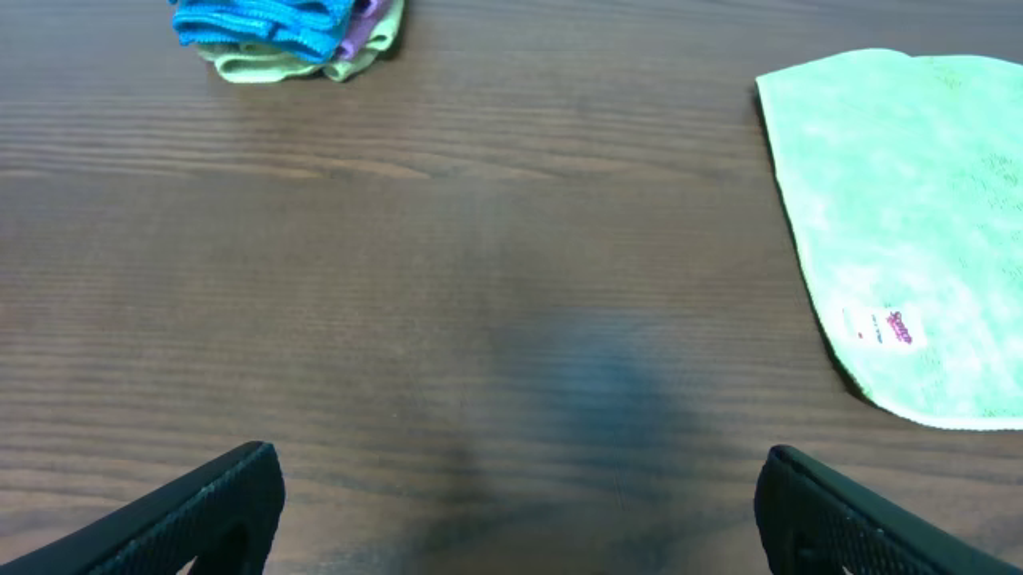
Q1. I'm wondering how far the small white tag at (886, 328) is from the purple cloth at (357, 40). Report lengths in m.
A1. It's about 0.353 m.

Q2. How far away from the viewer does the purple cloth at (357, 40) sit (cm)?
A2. 34.6 cm, roughly.

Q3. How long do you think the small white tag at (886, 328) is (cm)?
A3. It's about 3.8 cm long.

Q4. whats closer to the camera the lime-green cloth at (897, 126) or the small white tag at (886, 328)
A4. That's the small white tag.

